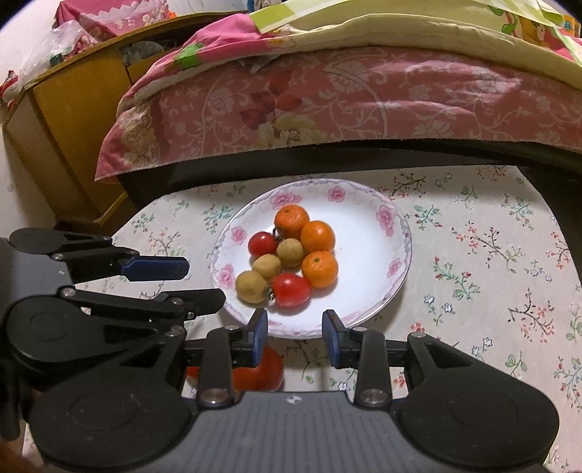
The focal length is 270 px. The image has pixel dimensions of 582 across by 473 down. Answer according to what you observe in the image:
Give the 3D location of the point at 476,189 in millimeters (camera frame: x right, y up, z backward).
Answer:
(215, 76, -261)

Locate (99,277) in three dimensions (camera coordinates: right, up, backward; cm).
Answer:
(-12.9, -1.6, -14.7)

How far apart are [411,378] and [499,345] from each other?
15.8 cm

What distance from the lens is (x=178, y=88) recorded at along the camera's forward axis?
31.2 cm

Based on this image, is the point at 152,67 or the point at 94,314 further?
the point at 152,67

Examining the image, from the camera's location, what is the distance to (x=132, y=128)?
1.135 feet

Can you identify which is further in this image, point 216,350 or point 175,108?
point 175,108

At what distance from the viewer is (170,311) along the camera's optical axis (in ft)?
0.405

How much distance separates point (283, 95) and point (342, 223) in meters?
0.165

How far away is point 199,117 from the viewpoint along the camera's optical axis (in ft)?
1.064

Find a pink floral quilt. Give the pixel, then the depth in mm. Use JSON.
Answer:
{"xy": [327, 102], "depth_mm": 268}

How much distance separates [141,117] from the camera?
33.6 centimetres

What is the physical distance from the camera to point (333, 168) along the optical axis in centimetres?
32.2

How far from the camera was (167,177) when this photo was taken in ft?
1.315

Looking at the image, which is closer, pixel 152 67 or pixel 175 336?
pixel 175 336

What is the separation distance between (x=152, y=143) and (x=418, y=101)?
381 millimetres

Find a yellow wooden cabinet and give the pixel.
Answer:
[73,127]

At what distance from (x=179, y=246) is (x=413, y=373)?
1.018 ft

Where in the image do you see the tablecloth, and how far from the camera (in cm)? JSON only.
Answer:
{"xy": [491, 273], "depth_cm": 20.3}

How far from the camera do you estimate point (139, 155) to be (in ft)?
1.242
